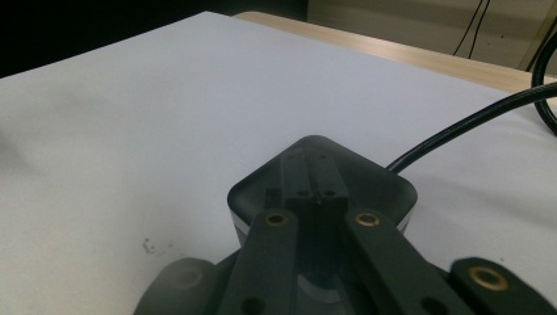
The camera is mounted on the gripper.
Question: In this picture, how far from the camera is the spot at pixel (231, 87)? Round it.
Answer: Approx. 30 cm.

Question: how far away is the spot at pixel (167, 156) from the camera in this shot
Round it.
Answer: Approx. 23 cm.

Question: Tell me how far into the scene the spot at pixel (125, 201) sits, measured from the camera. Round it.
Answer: Approx. 20 cm.

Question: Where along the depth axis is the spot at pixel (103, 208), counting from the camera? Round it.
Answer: Approx. 19 cm.

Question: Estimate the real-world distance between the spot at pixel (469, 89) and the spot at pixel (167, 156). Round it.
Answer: Approx. 28 cm.

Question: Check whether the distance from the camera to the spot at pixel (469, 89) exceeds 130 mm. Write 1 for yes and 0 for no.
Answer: 1

